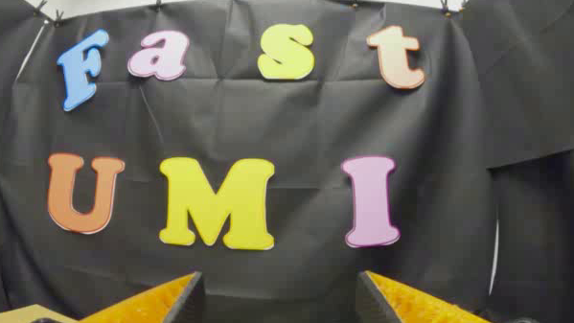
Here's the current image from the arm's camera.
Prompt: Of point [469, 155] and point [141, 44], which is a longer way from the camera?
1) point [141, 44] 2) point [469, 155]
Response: 1

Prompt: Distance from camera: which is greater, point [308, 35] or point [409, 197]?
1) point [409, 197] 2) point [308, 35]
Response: 2

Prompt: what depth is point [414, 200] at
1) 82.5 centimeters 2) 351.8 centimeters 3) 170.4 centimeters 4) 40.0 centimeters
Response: 1

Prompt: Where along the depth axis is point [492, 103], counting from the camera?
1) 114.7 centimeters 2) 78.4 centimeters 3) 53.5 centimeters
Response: 2

